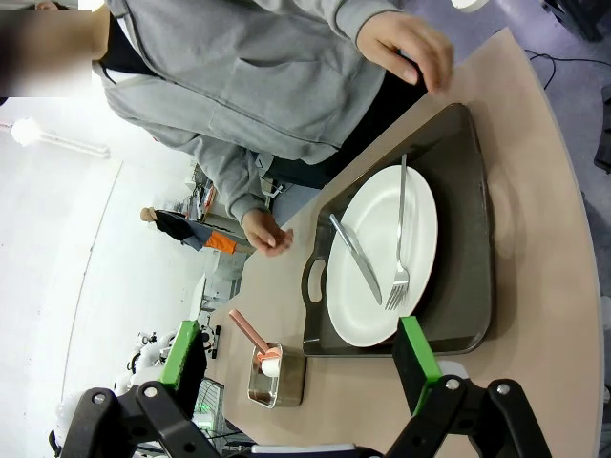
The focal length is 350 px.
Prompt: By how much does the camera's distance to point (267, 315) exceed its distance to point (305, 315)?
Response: about 215 mm

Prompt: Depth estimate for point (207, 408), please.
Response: about 2190 mm

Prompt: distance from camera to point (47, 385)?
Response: about 3610 mm

